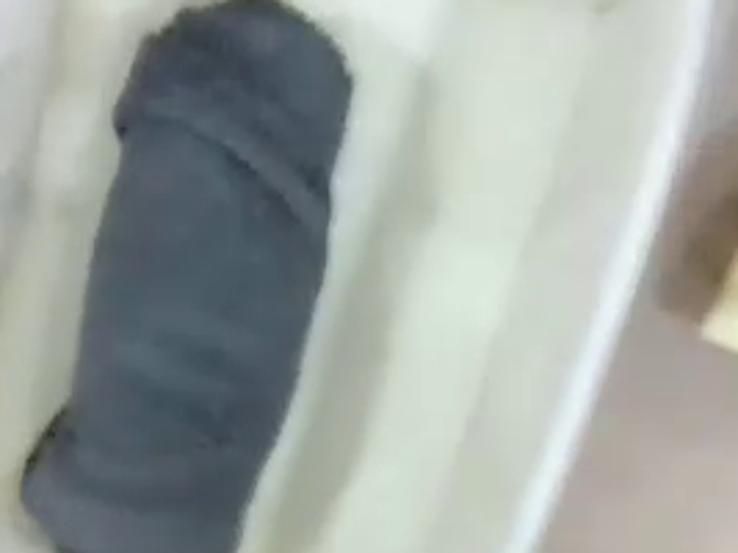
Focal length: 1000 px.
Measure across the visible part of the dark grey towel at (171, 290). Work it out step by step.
Real span ≈ 7.5 cm
Endpoints: (91, 270), (308, 325)
Span in the image = sqrt((308 - 91)^2 + (325 - 270)^2) = 224 px
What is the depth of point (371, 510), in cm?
39.2
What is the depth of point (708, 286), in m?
0.353
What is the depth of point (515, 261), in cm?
36.0
